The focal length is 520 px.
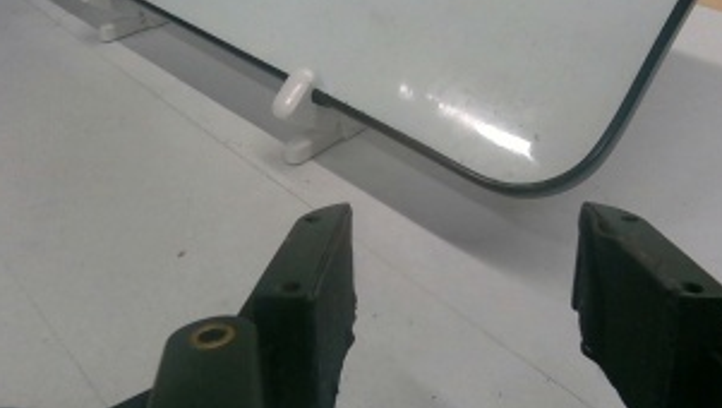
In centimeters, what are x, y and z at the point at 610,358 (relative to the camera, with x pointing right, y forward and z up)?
(4.2, 8.4, -2.6)

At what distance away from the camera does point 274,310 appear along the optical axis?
0.073 m

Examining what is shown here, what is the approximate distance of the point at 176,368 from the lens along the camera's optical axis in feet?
0.210

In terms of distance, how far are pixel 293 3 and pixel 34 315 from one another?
0.153m

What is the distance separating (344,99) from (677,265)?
151 millimetres

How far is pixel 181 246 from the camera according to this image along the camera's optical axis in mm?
200

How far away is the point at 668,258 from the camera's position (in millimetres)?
74

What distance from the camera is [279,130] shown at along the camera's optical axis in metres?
0.247

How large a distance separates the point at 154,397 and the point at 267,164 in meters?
0.175

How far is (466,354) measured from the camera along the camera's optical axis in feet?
0.515

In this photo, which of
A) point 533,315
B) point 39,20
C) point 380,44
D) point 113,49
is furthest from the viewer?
point 39,20

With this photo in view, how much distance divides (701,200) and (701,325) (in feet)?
0.525

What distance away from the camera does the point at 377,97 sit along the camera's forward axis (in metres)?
0.197

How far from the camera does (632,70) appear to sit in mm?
151

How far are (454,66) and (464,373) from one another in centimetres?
10.4

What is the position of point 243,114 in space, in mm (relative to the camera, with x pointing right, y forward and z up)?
(-55, 259, 43)

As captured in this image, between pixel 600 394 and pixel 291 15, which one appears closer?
pixel 600 394

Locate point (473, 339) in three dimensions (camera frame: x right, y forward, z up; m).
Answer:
(0.036, 0.160, -0.043)

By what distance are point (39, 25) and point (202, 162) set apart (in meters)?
0.189

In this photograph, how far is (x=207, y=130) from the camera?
25.1 centimetres

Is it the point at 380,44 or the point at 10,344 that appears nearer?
the point at 10,344

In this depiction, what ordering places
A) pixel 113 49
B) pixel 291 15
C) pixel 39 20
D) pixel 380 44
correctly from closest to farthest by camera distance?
pixel 380 44 → pixel 291 15 → pixel 113 49 → pixel 39 20
